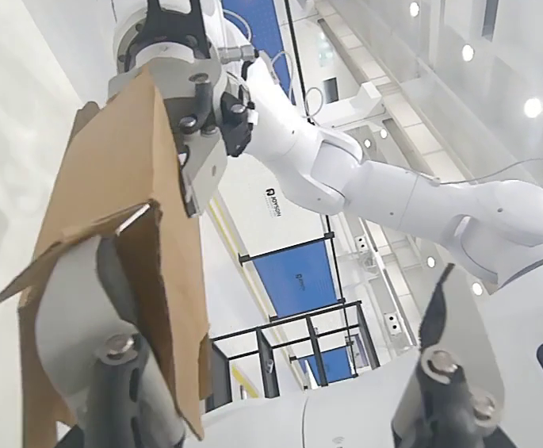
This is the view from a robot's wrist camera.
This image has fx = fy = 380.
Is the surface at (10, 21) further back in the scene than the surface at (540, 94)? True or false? false
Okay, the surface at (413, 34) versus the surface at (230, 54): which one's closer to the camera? In the comparison between the surface at (413, 34) and the surface at (230, 54), the closer to the camera is the surface at (230, 54).
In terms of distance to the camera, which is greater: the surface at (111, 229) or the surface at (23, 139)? From the camera's viewpoint, the farther of the surface at (111, 229) and the surface at (23, 139) is the surface at (23, 139).
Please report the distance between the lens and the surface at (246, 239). The camera depth at the surface at (246, 239) is 171.2 inches.
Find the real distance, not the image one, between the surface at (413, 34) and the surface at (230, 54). A straight line from the surface at (413, 34) to the surface at (230, 54) would be 243.2 inches long.
